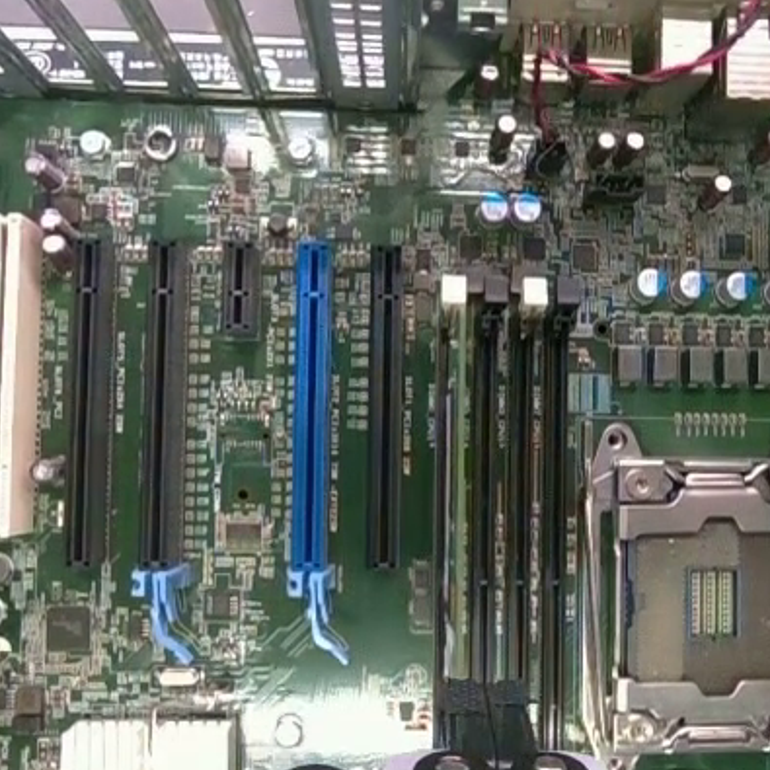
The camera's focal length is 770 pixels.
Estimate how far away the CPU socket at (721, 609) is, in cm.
22.3
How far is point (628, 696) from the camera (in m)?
0.218
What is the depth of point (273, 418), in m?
0.221
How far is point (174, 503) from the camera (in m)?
0.217
